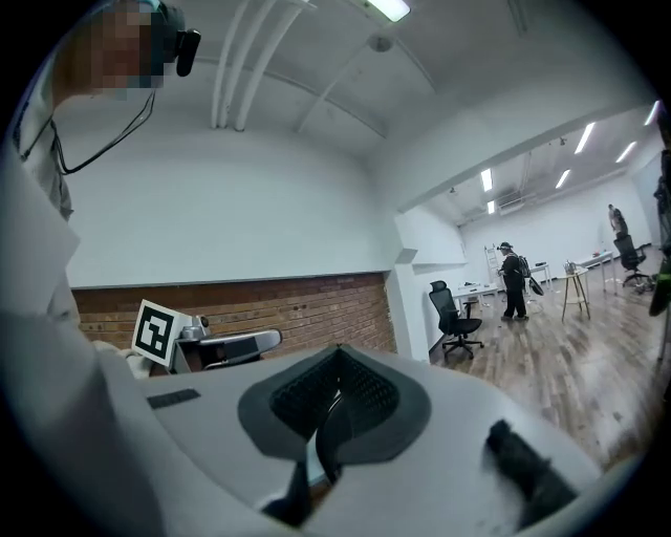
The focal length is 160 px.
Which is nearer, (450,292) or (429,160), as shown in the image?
(429,160)

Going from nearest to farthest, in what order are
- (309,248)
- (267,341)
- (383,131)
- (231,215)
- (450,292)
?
(267,341), (231,215), (309,248), (383,131), (450,292)

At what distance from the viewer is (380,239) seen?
1.810m

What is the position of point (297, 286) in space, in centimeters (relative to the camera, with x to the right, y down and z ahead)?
(-32.2, 15.3, 121.4)

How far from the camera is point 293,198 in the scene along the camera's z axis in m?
1.225

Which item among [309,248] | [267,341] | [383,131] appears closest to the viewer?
[267,341]

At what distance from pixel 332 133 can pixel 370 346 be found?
2509 mm

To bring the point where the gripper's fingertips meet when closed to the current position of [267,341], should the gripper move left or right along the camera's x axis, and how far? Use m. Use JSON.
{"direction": "left", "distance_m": 0.087}

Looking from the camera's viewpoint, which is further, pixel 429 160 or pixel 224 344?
pixel 429 160

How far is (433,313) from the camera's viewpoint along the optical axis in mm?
2524

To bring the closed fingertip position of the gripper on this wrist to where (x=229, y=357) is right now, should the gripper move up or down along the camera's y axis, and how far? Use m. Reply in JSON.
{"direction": "down", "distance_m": 0.056}

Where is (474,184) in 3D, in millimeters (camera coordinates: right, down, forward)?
(3451, -2116, 2976)

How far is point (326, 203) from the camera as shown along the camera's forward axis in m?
1.436

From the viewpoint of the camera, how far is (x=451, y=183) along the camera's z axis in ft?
4.396

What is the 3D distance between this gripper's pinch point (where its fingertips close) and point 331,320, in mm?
1284

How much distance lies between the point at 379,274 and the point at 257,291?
52.84 inches

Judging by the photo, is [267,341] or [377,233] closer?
[267,341]

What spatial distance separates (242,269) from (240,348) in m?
0.867

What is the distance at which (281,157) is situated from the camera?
1.247m

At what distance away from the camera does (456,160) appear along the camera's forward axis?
1178 millimetres

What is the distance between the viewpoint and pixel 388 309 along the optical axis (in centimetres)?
180.5

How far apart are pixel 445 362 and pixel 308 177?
9.452ft

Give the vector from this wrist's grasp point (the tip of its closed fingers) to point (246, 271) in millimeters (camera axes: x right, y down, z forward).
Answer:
(-560, -30, 796)

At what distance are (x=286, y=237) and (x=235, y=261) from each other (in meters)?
0.399

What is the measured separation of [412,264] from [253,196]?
210.4cm

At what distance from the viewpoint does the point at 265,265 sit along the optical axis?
981mm

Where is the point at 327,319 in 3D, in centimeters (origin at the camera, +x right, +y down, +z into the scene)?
(-8.9, 44.1, 130.1)
